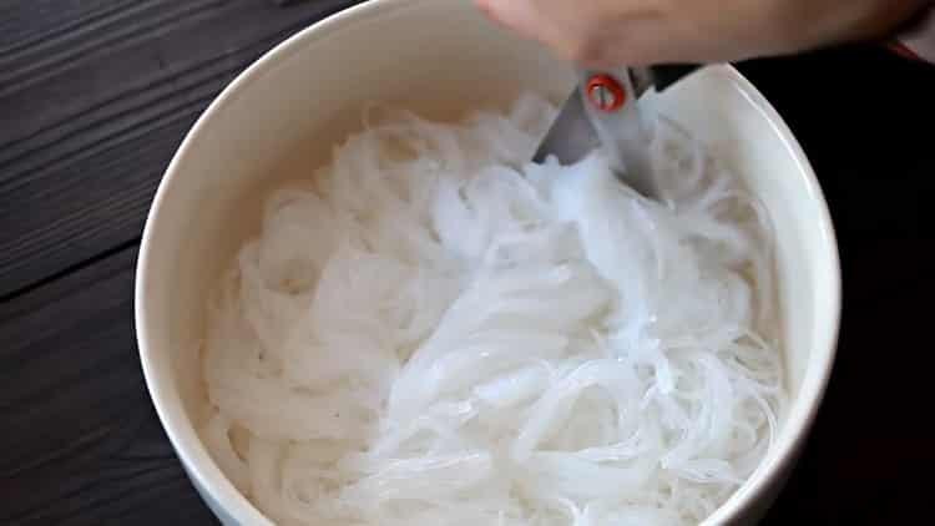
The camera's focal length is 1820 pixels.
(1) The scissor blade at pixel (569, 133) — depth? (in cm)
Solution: Around 62.3 centimeters.
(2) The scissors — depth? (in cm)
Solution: Around 60.2 centimeters.
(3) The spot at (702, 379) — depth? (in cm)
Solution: Around 59.4 centimeters.
